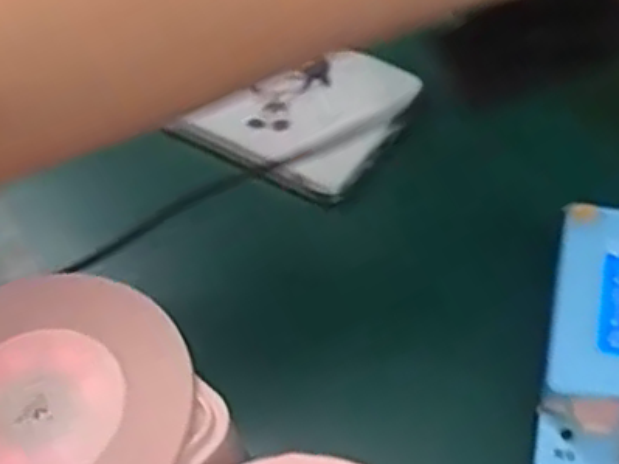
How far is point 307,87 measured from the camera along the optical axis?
0.43 meters

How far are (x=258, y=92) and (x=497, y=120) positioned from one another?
10.8 cm

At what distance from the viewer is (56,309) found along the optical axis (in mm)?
330

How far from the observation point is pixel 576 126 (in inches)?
16.73

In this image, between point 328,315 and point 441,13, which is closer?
point 441,13

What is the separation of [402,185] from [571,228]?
101 millimetres

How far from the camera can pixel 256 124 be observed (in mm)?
422

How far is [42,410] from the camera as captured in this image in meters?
0.31

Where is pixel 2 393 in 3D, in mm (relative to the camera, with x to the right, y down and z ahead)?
(-100, 53, 313)

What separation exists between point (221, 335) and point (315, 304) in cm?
4.3

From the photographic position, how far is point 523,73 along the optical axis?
330mm

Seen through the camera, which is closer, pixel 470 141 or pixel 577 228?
pixel 577 228

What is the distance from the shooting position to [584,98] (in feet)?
1.39

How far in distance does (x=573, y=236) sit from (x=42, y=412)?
0.19m

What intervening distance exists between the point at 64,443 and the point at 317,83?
204mm

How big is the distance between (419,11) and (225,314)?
161mm

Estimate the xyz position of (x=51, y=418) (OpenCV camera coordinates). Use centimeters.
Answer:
(-8.3, 6.0, 30.9)

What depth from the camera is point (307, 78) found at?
1.414 feet

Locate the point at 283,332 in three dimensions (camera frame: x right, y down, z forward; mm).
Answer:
(-11, 44, 410)

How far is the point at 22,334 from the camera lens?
1.072 feet

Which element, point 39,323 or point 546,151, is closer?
point 39,323
